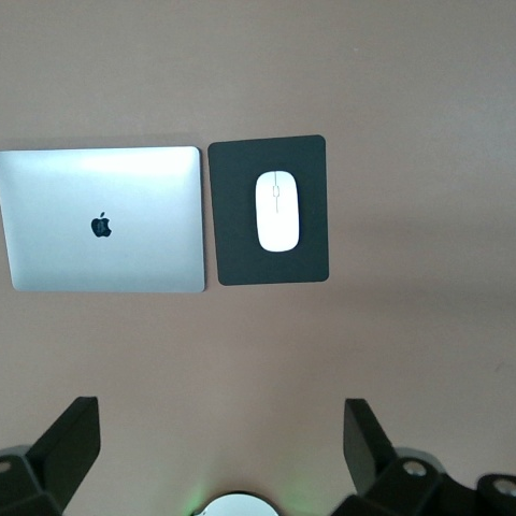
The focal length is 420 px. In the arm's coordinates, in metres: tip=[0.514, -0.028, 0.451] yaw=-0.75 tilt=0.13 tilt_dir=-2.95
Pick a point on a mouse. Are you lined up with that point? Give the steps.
Mouse: at (276, 187)
Spot straight below the gripper: (262, 247)
Gap right in the picture ≈ 0.021 m
Gap up in the picture ≈ 0.085 m
Picture right, in the arm's axes = (cos(yaw), sin(yaw)) = (cos(-0.75), sin(-0.75)) = (0.732, -0.682)
Picture up, in the arm's axes = (-sin(yaw), cos(yaw)) = (0.682, 0.732)
Move = gap right × picture right + gap up × picture up = 0.021 × (0.732, -0.682) + 0.085 × (0.682, 0.732) = (0.073, 0.048) m
New position = tip + move = (0.514, -0.028) + (0.073, 0.048) = (0.587, 0.020) m
Distance to move = √(0.073² + 0.048²) = 0.087 m
Lined up (within 0.02 m)? 0.087 ≥ 0.02, so no
